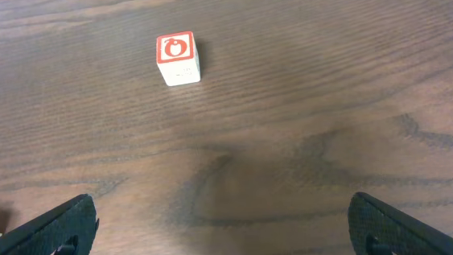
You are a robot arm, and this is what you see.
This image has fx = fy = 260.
Do you know how wide the block at pixel (176, 50) is? [mm] Leave out the unit.
32
What is the distance between the camera and the block at pixel (176, 50)? [mm] Leave out the unit.
206
